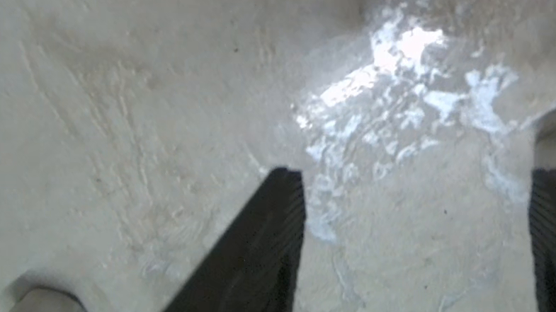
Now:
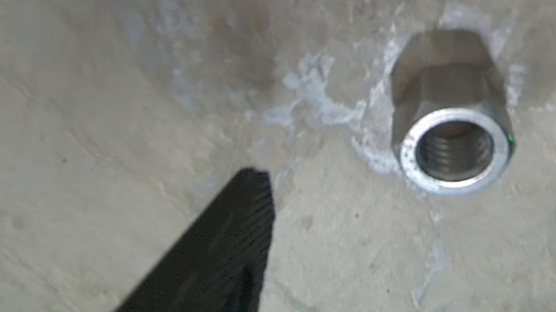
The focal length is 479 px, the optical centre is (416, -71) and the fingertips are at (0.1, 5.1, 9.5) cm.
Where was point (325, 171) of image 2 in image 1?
[446, 163]
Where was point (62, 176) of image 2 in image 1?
[224, 61]
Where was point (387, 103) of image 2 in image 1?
[532, 133]
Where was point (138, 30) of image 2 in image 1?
out of view
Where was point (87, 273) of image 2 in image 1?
[180, 153]
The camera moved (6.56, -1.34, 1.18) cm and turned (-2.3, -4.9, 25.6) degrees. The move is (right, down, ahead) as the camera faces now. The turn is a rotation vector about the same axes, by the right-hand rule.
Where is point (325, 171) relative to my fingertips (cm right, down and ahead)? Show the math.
In image 1: (446, 163)
Lens distortion: small
With the camera's turn undone = (446, 163) rotated by (2.3, 4.9, -25.6) degrees = (580, 99)
Shift in x = 580 - 325 = 255 px
Pixels from centre = 580 - 416 = 164 px
Depth = (focal length * move right - pixels from centre * move ahead) / shift = (479 * 6.56 - 164 * 1.18) / 255 = (3142.24 - 193.52) / 255 = 2948.72 / 255 = 11.6 cm
Right of the camera ~ -2.2 cm
Down from the camera ~ 5.5 cm
From the fingertips = (right, down, depth) - fingertips = (-2.2, 5.5, 11.6) - (0.1, 5.1, 9.5) = (-2.3, 0.4, 2.1) cm
Would the fingertips close on that exact spot? no
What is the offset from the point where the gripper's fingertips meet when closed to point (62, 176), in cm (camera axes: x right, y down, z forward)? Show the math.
In image 1: (224, 61)
Lens distortion: small
With the camera's turn undone = (224, 61) rotated by (2.3, 4.9, -25.6) degrees = (339, 97)
Shift in x = 339 - 62 = 277 px
Pixels from centre = 339 - 416 = -77 px
Depth = (focal length * move right - pixels from centre * move ahead) / shift = (479 * 6.56 - (-77) * 1.18) / 277 = (3142.24 - (-90.86)) / 277 = 3233.1 / 277 = 11.7 cm
Right of the camera ~ -8.7 cm
Down from the camera ~ 5.7 cm
From the fingertips = (right, down, depth) - fingertips = (-8.7, 5.7, 11.7) - (0.1, 5.1, 9.5) = (-8.8, 0.6, 2.2) cm
Would the fingertips close on that exact spot? no
